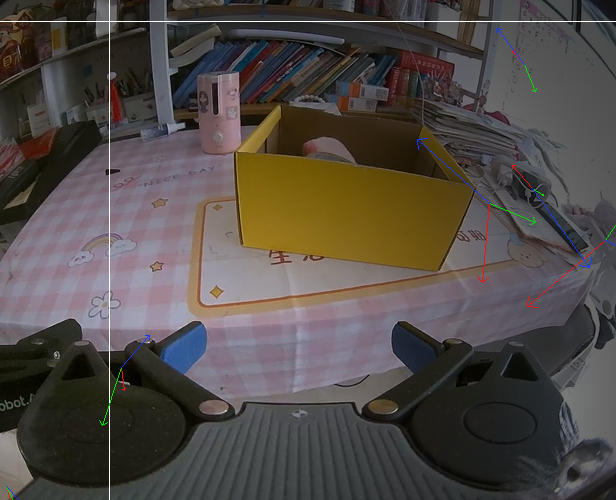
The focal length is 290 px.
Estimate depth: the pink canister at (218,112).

Roughly 47.4 cm.

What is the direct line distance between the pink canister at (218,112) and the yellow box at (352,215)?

About 35.9 cm, straight-line.

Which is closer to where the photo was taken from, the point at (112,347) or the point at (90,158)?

Should be the point at (112,347).

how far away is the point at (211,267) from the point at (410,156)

Estimated: 35.2 cm.

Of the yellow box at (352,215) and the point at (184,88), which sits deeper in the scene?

That would be the point at (184,88).

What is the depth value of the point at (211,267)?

Depth: 30.6 cm.

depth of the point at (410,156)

Approximately 42.8 cm.

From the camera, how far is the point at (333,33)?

Around 67.7 cm.

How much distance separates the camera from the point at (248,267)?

About 31.0 cm from the camera.

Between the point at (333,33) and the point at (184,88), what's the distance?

I'd say 47.2 cm.

